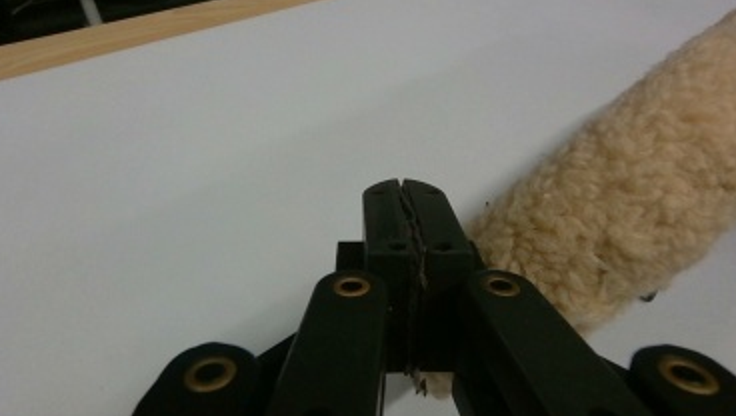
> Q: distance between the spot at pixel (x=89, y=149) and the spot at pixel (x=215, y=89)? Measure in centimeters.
About 8.4 cm.
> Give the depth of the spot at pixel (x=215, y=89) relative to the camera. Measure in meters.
About 0.279 m.
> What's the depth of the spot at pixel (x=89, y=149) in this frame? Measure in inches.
About 9.1 in.
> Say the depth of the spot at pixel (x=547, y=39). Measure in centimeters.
About 36.2 cm.
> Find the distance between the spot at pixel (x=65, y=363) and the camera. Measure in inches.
About 6.1 in.
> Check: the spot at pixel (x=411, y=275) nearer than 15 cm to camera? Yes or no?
Yes.
